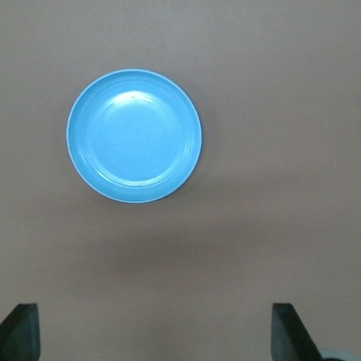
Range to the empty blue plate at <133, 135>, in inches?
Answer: 23.3 inches
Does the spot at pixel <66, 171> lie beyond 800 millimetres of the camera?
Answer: Nope
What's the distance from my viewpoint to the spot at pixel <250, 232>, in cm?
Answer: 63.6 centimetres
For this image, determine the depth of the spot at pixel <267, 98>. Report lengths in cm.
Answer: 59.3 centimetres
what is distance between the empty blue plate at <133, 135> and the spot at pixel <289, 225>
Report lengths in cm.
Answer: 28.4 centimetres
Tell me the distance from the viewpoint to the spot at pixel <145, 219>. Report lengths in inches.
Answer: 24.8 inches
